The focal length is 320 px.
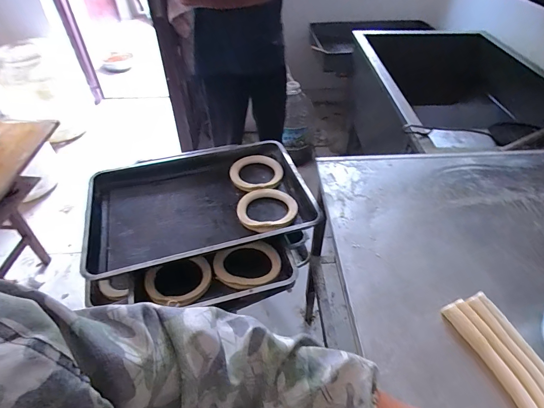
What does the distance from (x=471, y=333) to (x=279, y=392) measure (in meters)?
0.338

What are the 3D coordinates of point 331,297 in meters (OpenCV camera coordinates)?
(0.276, 0.436, 1.512)

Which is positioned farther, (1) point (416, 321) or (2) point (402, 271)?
(2) point (402, 271)

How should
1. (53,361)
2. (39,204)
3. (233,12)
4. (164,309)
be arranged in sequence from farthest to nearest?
(39,204) > (233,12) > (164,309) > (53,361)

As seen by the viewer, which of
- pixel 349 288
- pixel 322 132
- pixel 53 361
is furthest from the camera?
pixel 322 132

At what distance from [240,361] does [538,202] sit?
784mm

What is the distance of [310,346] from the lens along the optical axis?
1.237 feet

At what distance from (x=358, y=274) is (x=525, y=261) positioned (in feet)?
1.078

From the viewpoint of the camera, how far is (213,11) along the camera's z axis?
1.448 metres

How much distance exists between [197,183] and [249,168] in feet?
0.613

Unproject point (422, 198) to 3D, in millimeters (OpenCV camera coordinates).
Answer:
(348, -13, 753)

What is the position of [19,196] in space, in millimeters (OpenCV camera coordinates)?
(-1172, -35, 1509)

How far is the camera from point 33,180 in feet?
5.135

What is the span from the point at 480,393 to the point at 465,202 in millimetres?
432

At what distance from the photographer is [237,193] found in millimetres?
1018

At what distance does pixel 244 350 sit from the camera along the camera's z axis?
1.061 feet

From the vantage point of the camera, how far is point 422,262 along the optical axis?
620mm

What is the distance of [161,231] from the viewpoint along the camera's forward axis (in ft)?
3.008

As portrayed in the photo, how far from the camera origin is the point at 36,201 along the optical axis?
241.2 centimetres

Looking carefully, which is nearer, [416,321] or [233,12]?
[416,321]

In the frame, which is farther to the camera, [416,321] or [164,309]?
[416,321]

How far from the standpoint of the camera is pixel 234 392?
1.024ft

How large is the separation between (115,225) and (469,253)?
878mm
